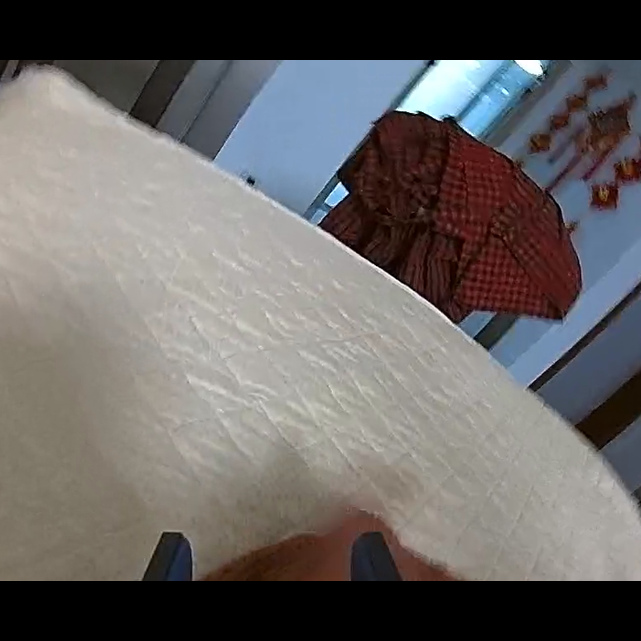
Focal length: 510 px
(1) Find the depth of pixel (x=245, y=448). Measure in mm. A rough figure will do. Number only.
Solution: 212
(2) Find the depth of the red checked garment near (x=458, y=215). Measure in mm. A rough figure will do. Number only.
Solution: 843
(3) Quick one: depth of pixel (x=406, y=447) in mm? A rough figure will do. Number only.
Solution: 299
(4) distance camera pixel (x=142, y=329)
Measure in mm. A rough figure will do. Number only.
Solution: 227
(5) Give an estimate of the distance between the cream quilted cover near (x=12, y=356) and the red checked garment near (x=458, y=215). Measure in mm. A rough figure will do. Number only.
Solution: 787
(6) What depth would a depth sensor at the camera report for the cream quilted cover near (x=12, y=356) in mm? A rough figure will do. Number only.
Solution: 168
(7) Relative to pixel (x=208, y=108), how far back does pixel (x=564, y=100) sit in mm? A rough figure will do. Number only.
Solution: 2126
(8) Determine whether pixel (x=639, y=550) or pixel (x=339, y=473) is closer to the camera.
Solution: pixel (x=339, y=473)
